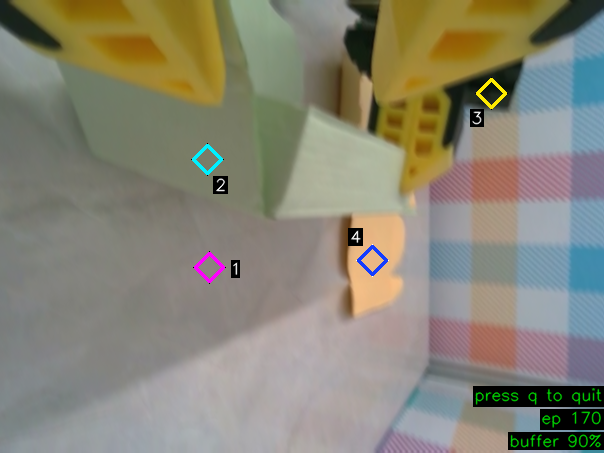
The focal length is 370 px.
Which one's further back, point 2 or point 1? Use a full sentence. Of point 2 and point 1, the more remote from the camera is point 1.
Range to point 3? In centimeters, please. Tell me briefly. The camera depth at point 3 is 23.0 centimeters.
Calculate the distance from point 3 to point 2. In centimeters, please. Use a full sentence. A straight line from point 3 to point 2 would be 19.1 centimeters long.
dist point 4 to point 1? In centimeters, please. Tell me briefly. Point 4 and point 1 are 28.5 centimeters apart.
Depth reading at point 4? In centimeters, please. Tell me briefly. The camera depth at point 4 is 48.3 centimeters.
